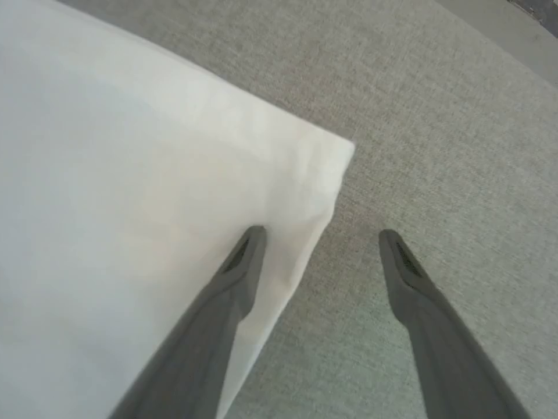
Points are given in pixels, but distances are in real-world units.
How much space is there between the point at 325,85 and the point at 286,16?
34mm

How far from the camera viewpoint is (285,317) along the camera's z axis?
0.365ft

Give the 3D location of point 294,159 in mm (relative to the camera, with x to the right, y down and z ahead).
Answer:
(6, -19, 108)

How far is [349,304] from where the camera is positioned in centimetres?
11.1

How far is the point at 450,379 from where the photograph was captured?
62 mm

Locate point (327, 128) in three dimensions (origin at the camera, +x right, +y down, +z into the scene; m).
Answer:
(0.020, -0.033, 0.114)

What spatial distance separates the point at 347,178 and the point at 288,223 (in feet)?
0.098

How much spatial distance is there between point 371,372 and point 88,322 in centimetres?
10.6

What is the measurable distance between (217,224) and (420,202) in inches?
3.20

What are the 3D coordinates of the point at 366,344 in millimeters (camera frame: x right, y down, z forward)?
(35, 54, 111)

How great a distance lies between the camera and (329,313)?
4.37 inches

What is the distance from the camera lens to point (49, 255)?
107mm

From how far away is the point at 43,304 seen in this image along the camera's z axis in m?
0.105

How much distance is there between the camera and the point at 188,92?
11.1cm

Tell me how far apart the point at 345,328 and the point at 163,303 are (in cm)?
6.9

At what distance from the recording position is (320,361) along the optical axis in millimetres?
110

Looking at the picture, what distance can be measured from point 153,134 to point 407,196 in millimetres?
102

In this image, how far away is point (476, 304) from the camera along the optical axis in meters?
0.109
